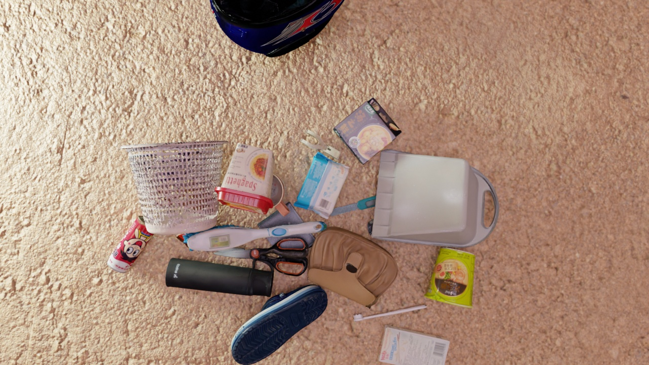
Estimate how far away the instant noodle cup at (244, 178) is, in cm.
96.8
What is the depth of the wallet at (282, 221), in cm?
111.7
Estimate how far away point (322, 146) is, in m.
1.09
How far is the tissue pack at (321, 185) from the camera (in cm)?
109.2
